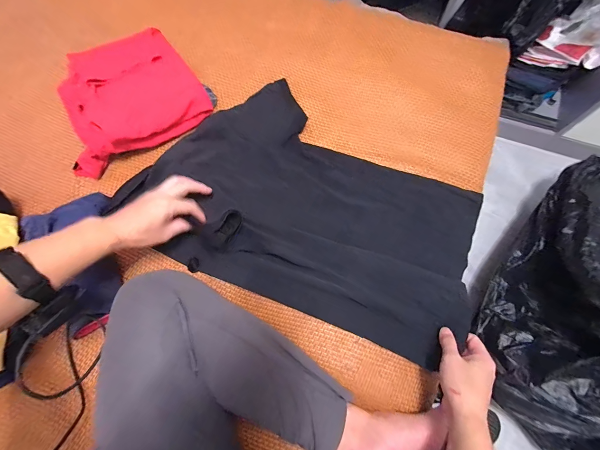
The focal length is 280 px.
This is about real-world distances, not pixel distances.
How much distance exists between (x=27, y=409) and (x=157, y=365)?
324 millimetres

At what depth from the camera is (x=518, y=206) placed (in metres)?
1.014

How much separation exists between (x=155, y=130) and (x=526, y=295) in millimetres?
1060

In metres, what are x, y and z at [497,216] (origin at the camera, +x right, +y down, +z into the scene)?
(0.743, -0.034, 1.051)

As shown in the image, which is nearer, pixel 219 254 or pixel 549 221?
pixel 219 254

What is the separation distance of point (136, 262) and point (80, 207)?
0.151 metres

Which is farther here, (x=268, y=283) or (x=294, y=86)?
(x=294, y=86)

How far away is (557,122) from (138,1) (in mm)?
1400

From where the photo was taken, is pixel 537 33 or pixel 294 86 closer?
pixel 294 86

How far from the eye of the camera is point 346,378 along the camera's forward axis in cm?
44.9

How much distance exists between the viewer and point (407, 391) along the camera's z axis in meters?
0.453

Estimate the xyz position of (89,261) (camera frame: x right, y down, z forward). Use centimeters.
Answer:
(-27.7, 4.8, 36.3)

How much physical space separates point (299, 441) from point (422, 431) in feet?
0.594

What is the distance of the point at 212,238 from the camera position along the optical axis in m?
0.494

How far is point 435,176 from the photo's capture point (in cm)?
55.1

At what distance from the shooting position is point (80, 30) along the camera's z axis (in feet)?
2.331

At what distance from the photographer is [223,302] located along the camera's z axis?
0.414 m

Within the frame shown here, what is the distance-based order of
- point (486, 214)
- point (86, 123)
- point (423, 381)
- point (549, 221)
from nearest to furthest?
point (423, 381) < point (86, 123) < point (549, 221) < point (486, 214)

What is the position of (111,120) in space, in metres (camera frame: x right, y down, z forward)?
(-0.367, -0.203, 0.532)

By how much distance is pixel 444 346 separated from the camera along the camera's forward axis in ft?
1.393

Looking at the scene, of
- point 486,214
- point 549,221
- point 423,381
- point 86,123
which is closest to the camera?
point 423,381

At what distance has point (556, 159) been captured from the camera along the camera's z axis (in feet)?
3.237

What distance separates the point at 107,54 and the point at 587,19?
1.297 meters
